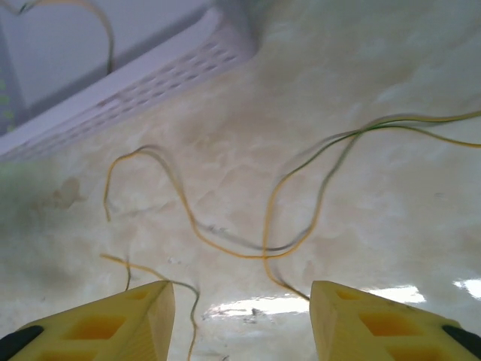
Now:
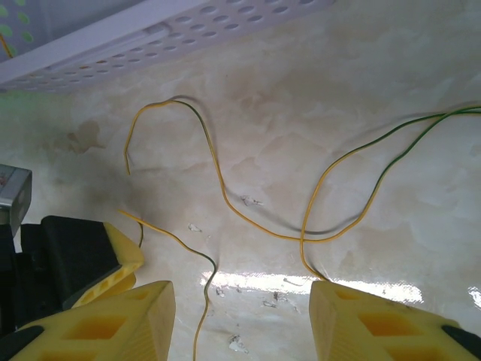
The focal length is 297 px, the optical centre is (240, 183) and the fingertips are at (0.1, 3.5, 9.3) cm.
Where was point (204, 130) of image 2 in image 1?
[168, 174]
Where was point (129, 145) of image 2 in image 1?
[108, 194]
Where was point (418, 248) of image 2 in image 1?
[364, 249]
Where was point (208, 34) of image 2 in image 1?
[157, 94]
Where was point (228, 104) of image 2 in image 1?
[185, 148]
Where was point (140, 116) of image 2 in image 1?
[114, 168]
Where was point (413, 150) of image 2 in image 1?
[343, 164]
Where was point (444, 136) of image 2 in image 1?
[364, 150]
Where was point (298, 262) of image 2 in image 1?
[267, 278]
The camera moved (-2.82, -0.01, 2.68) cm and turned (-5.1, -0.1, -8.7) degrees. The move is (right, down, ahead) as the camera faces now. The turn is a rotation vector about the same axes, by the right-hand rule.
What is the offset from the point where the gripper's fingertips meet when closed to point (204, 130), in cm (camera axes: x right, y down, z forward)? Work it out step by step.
Same point in image 1: (168, 174)
Lens distortion: small
Without the rotation = (168, 174) rotated by (5.1, 0.1, 8.7) degrees = (172, 137)
Shift in x = 172 - 204 = -32 px
Pixels from centre = 172 - 240 = -68 px
Depth = (focal length * move right - pixels from centre * move ahead) / shift = (297 * (-2.82) - (-68) * 2.68) / (-32) = (-837.54 - (-182.24)) / (-32) = -655.3 / (-32) = 20.5 cm
Right of the camera = (x - centre x) * depth / focal length = (204 - 240) * 20.5 / 297 = -2.5 cm
Down from the camera = (y - centre y) * depth / focal length = (130 - 183) * 20.5 / 297 = -3.7 cm
Offset = (right, down, depth) - fingertips = (-2.5, -3.7, 20.5) - (0.1, 3.5, 9.3) = (-2.6, -7.2, 11.2) cm
Between the fingers? no
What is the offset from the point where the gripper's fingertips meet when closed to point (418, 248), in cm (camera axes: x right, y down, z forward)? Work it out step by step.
Same point in image 1: (364, 249)
Lens distortion: small
Without the rotation = (364, 249) rotated by (5.1, 0.1, 8.7) degrees = (353, 239)
Shift in x = 353 - 418 = -65 px
Pixels from centre = 353 - 240 = 113 px
Depth = (focal length * move right - pixels from centre * move ahead) / shift = (297 * (-2.82) - 113 * 2.68) / (-65) = (-837.54 - 302.84) / (-65) = -1140.38 / (-65) = 17.5 cm
Right of the camera = (x - centre x) * depth / focal length = (418 - 240) * 17.5 / 297 = 10.5 cm
Down from the camera = (y - centre y) * depth / focal length = (248 - 183) * 17.5 / 297 = 3.8 cm
Offset = (right, down, depth) - fingertips = (10.5, 3.8, 17.5) - (0.1, 3.5, 9.3) = (10.4, 0.3, 8.2) cm
Between the fingers? no
